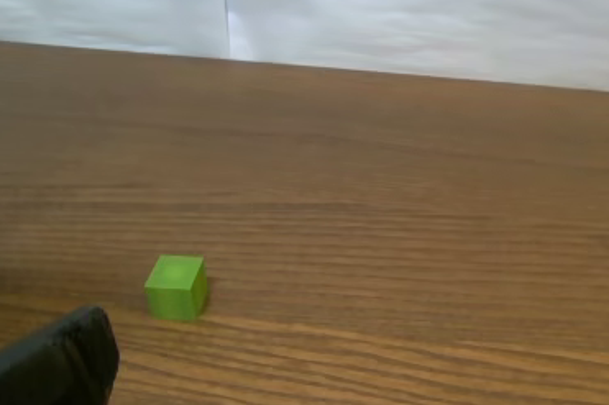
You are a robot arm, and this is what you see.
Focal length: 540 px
* **width of the green cube:** 1.4 in.
* **the green cube depth (from camera):** 12.0 in.
